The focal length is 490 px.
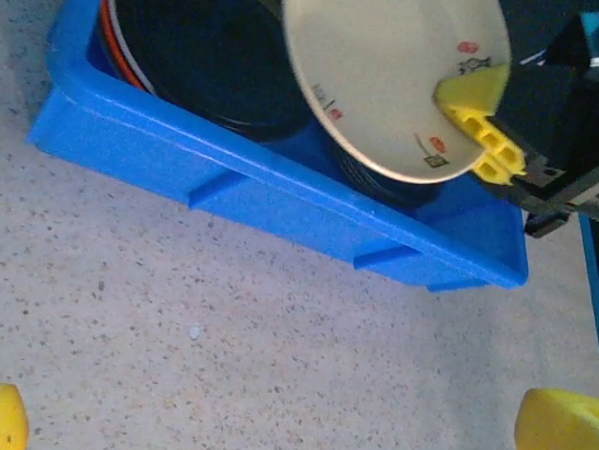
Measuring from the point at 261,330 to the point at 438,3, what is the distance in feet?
0.748

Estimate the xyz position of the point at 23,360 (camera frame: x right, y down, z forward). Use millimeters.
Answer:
(-134, 66, 228)

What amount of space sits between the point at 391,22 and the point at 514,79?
0.072 m

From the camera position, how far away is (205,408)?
0.945 ft

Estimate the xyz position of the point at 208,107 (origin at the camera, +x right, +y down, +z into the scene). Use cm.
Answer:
(-5.4, -7.0, 28.9)

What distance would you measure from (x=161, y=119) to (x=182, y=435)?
0.179m

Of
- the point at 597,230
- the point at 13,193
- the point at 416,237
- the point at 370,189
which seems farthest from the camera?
the point at 597,230

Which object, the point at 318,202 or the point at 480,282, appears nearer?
the point at 318,202

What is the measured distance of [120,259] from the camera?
0.275 metres

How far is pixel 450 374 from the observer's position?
0.463 meters

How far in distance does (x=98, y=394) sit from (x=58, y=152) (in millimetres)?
130

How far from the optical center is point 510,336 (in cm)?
55.7

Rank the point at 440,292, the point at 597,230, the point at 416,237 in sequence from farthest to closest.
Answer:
the point at 597,230 > the point at 440,292 > the point at 416,237

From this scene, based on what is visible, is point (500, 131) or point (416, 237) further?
point (416, 237)

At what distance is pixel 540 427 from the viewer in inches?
3.46

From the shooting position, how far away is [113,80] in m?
0.190

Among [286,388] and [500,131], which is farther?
[286,388]

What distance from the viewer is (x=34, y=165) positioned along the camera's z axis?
0.255 metres

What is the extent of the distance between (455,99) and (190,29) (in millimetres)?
165

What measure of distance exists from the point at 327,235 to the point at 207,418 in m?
0.140

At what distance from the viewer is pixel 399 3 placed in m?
0.282

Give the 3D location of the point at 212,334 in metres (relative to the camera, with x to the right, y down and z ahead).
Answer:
(-0.055, 0.068, 0.303)

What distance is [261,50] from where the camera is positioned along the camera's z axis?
34.2cm
